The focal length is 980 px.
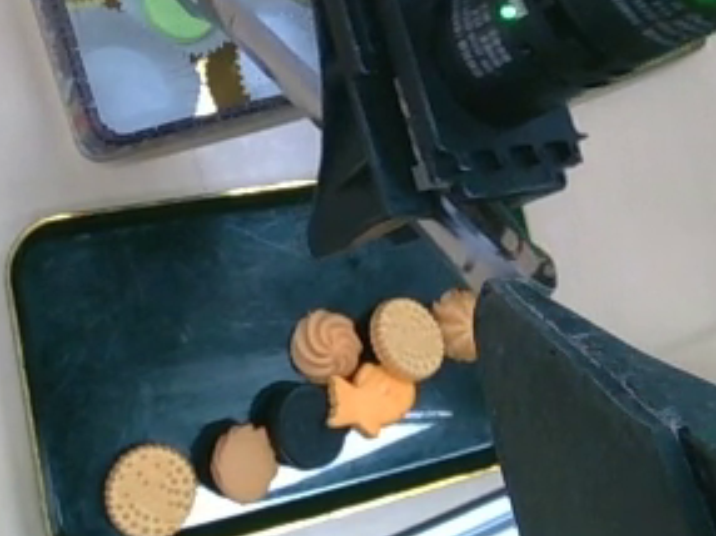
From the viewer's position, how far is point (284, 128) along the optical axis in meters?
0.572

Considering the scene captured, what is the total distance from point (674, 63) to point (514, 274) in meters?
0.424

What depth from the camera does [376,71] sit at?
0.351 m

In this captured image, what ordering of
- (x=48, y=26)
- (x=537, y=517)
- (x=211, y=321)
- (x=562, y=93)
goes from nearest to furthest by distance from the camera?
(x=537, y=517) < (x=562, y=93) < (x=48, y=26) < (x=211, y=321)

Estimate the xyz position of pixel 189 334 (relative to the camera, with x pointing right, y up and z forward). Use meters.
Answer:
(-0.092, -0.036, 0.530)

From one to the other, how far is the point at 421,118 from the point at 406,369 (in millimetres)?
248

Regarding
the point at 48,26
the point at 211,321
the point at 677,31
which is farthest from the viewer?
the point at 211,321

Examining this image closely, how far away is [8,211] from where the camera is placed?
1.626ft

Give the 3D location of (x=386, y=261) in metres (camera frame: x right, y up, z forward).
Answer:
(0.016, 0.004, 0.590)

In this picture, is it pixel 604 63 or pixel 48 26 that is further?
pixel 48 26

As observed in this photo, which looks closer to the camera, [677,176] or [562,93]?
[562,93]

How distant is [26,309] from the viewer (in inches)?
19.36

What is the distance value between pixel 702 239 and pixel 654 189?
50 millimetres

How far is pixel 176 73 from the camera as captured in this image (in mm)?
522

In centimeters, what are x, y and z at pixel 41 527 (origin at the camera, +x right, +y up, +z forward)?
(-16.0, -13.0, 48.9)

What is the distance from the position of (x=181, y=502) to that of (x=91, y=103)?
20.9 centimetres

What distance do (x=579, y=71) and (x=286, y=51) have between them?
0.447ft

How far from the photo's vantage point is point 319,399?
543 millimetres

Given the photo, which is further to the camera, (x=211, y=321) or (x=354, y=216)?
(x=211, y=321)

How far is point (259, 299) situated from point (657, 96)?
0.336 metres

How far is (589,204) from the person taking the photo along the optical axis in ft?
2.187

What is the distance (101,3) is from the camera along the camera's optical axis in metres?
0.511

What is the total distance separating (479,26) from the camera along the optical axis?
324 mm
